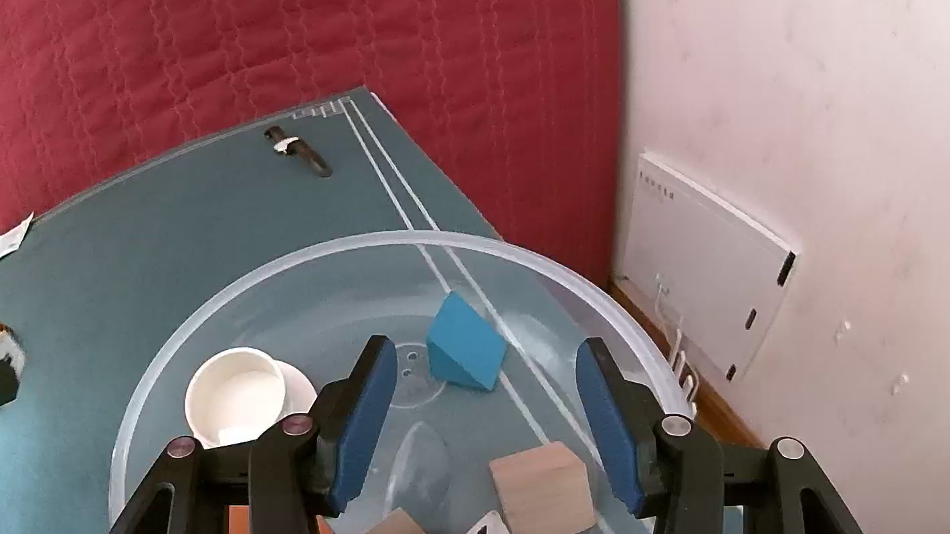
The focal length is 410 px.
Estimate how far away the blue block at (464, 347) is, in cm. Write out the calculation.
True size ~ 3.4 cm
Edges: (455, 385), (474, 310)
Size in the image = sqrt((474 - 455)**2 + (385 - 310)**2) = 77 px
Depth = focal length * true size / size in the image = 410 * 3.4 / 77 = 18.1 cm
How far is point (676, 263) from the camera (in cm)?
79.6
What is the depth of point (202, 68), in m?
0.458
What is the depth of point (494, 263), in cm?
19.6
